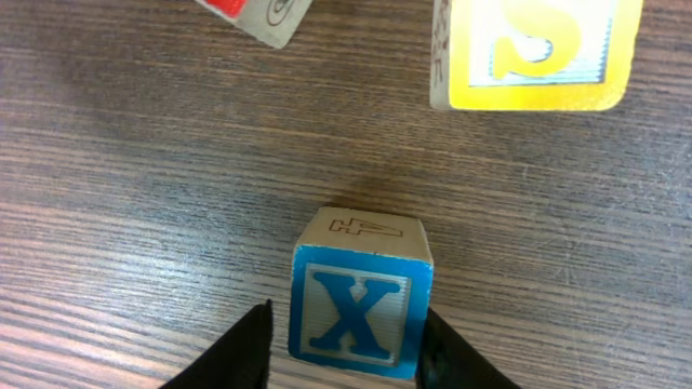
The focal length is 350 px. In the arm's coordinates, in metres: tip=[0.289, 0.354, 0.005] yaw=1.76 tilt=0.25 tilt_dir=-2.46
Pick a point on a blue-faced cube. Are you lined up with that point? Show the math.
Blue-faced cube: at (361, 285)
Spot straight below the gripper: (341, 322)
Offset right in the picture ≈ 0.005 m
Offset up in the picture ≈ 0.017 m
Picture right, in the arm's axes = (cos(yaw), sin(yaw)) = (cos(1.76), sin(1.76)) = (-0.188, 0.982)
Picture up, in the arm's axes = (-sin(yaw), cos(yaw)) = (-0.982, -0.188)
Move = offset right · picture right + offset up · picture up = 0.005 · (-0.188, 0.982) + 0.017 · (-0.982, -0.188) = (-0.018, 0.002) m
Target = tip + move = (0.289, 0.354) + (-0.018, 0.002) = (0.271, 0.356) m
Length of the move = √((-0.018)² + 0.002²) = 0.018 m
Lined up (within 0.02 m)? 0.018 < 0.02, so yes
